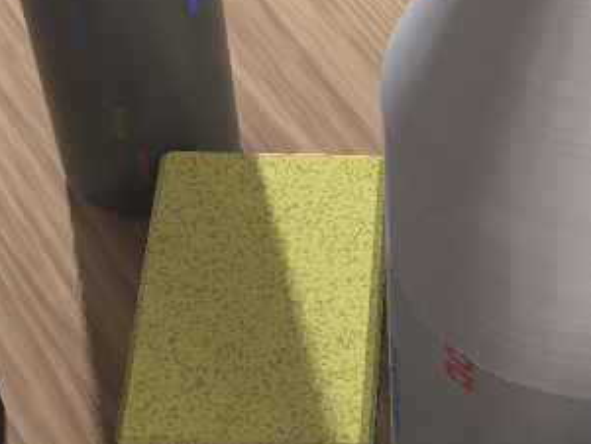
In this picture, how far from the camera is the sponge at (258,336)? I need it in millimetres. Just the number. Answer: 448
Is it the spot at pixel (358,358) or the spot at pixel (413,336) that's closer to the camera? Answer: spot at pixel (413,336)
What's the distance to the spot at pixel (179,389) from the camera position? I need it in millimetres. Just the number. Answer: 440
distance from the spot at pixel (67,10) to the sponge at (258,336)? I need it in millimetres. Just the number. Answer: 95
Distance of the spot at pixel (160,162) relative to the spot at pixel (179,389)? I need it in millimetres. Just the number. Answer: 81
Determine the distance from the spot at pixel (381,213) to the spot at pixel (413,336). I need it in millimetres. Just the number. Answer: 161
